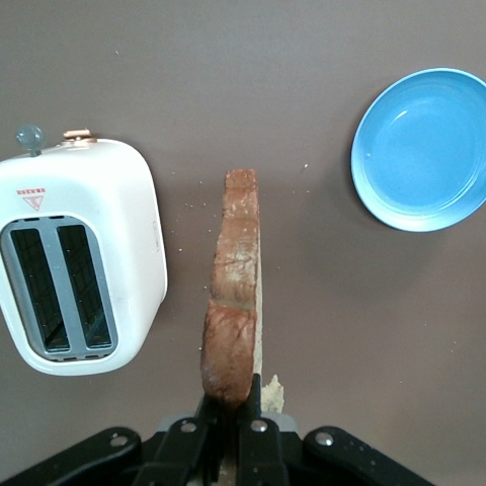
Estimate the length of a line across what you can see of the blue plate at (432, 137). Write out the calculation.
Real size ≈ 19.7 cm
Edge pixels: (383, 221), (478, 78)
Apparent size = sqrt((478 - 383)^2 + (221 - 78)^2) = 172 px
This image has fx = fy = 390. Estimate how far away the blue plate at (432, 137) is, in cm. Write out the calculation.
Depth = focal length * real size / apparent size = 390 * 19.7 / 172 = 44.7 cm
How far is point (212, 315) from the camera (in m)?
0.13
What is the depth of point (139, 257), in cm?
39.6
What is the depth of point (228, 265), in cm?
14.0
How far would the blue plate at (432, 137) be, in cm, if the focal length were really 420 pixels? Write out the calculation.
Depth = focal length * real size / apparent size = 420 * 19.7 / 172 = 48.1 cm
